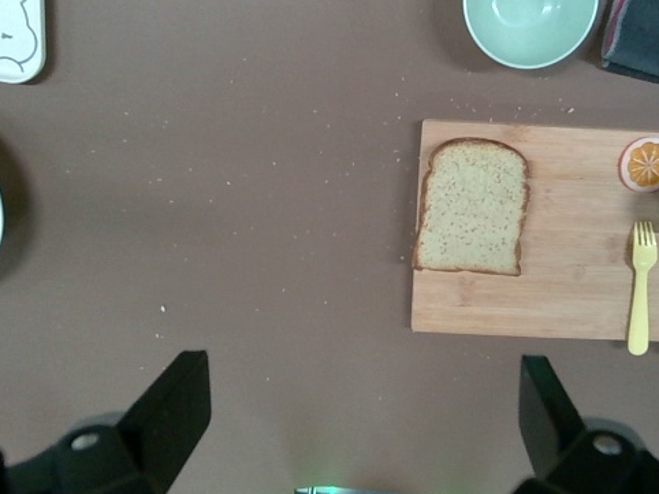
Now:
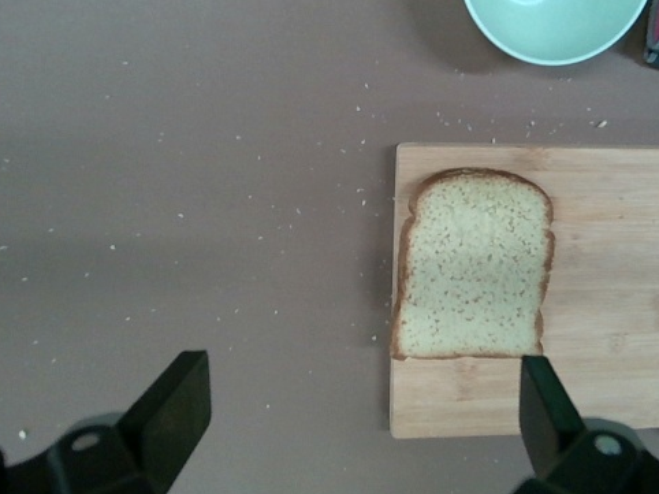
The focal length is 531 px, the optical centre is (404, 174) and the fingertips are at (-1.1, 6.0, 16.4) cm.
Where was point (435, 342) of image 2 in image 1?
[443, 259]
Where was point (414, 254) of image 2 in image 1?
[431, 195]
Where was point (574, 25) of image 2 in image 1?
[547, 41]
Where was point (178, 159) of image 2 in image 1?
[274, 125]
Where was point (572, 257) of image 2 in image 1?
[545, 206]
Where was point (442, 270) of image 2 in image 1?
[449, 207]
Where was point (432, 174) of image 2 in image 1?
[445, 141]
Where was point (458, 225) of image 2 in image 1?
[461, 176]
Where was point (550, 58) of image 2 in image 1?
[527, 63]
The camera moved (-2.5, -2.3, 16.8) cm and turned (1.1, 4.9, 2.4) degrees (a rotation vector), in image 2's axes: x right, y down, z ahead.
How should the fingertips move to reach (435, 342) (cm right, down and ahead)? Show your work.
Same point in image 1: (443, 259)
Lens distortion: small
Without the rotation = (443, 259) rotated by (-1.1, -4.9, -2.4) degrees = (401, 268)
Shift in y = 268 - 342 = -74 px
Pixels from centre = 268 - 174 = 94 px
Depth = (focal length * move down - pixels from centre * move ahead) / shift = (531 * (-2.3) - 94 * 16.8) / (-74) = (-1221.3 - 1579.2) / (-74) = -2800.5 / (-74) = 37.8 cm
Right of the camera = (x - centre x) * depth / focal length = (435 - 404) * 37.8 / 531 = 2.2 cm
Down from the camera = (y - centre y) * depth / focal length = (342 - 174) * 37.8 / 531 = 12.0 cm
Offset = (right, down, depth) - fingertips = (2.2, 12.0, 37.8) - (-1.1, 6.0, 16.4) = (3.3, 6.0, 21.4) cm
Between the fingers? no
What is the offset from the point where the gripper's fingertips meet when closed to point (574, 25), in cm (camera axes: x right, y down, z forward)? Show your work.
Same point in image 1: (547, 41)
Lens distortion: small
Without the rotation = (547, 41) rotated by (-1.1, -4.9, -2.4) degrees = (493, 49)
Shift in x = 493 - 574 = -81 px
Pixels from centre = 493 - 404 = 89 px
Depth = (focal length * move right - pixels from centre * move ahead) / shift = (531 * (-2.5) - 89 * 16.8) / (-81) = (-1327.5 - 1495.2) / (-81) = -2822.7 / (-81) = 34.8 cm
Right of the camera ≈ 11.3 cm
Down from the camera ≈ -9.9 cm
Offset = (right, down, depth) - fingertips = (11.3, -9.9, 34.8) - (-1.1, 6.0, 16.4) = (12.4, -15.9, 18.4) cm
Between the fingers? no
